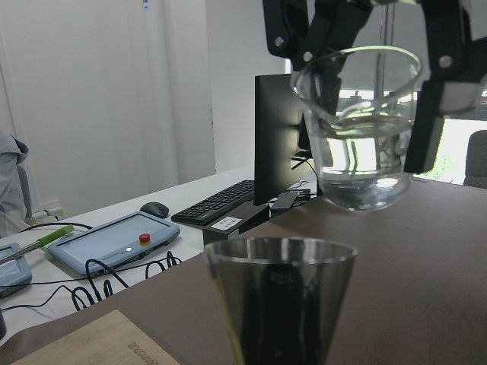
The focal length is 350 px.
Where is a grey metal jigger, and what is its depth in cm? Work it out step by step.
Location: (281, 287)
Opposite edges: (220, 301), (341, 301)
Span in the image = 341 - 220 = 121 px
Real span ≈ 4.2 cm
Distance from the camera = focal length × real span / span in the image = 350 × 4.2 / 121 = 12.1 cm
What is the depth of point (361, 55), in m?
0.165
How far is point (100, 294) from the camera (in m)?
0.753
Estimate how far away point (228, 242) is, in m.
0.142
